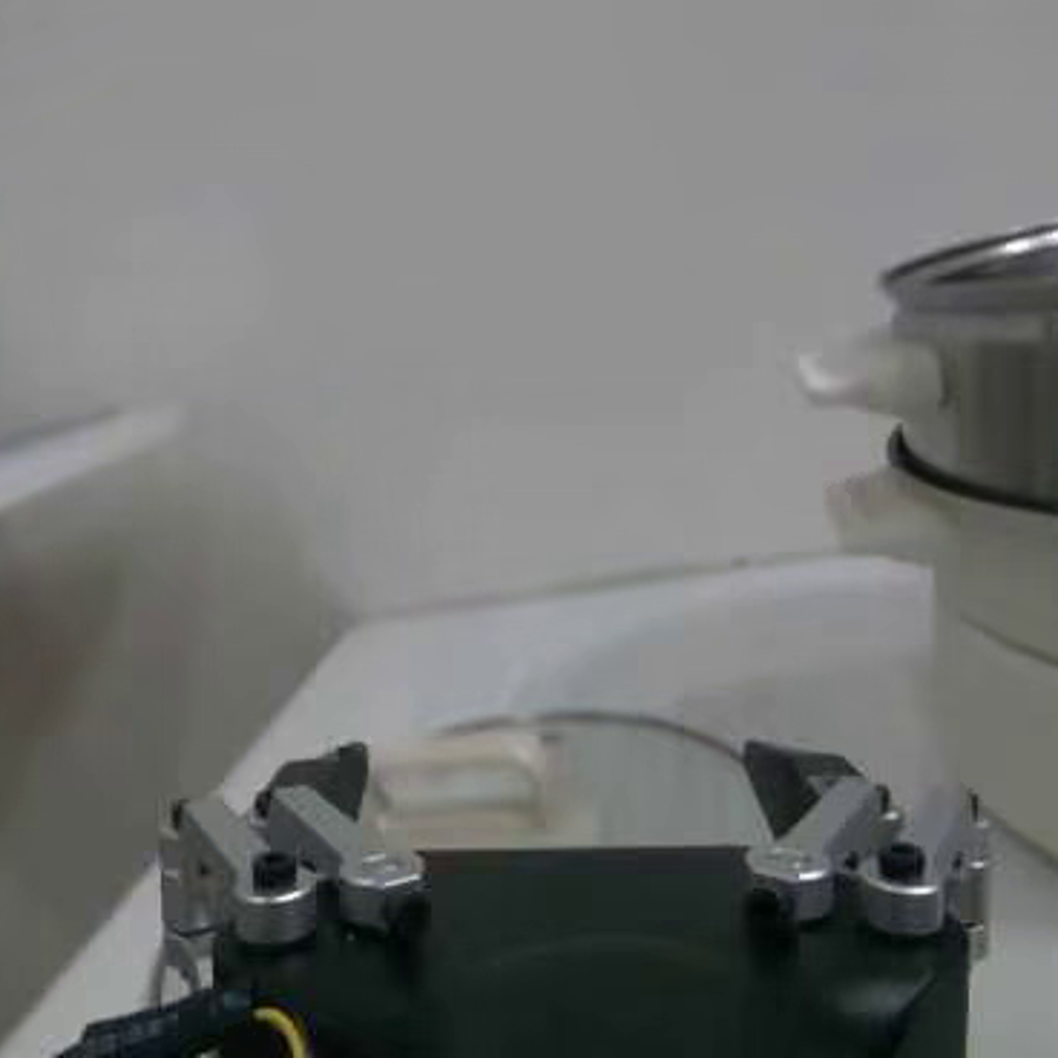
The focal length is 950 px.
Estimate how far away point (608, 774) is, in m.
0.482
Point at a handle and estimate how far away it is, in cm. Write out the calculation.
Position in the image: (875, 372)
Opposite edges: (801, 357), (945, 382)
Apparent size = √((945 - 801)² + (382 - 357)²) = 146 px
Real size ≈ 5.8 cm
Distance = focal length · real size / apparent size = 950 · 5.8 / 146 = 37.7 cm
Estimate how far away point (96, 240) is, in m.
0.721
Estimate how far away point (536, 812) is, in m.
0.403
